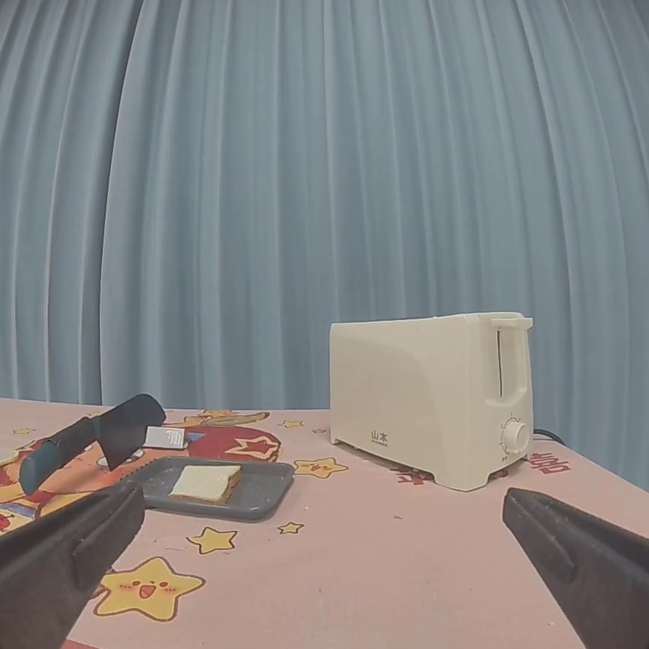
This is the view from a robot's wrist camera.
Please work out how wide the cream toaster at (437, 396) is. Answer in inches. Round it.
6in
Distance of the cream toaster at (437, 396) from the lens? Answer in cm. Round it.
34cm
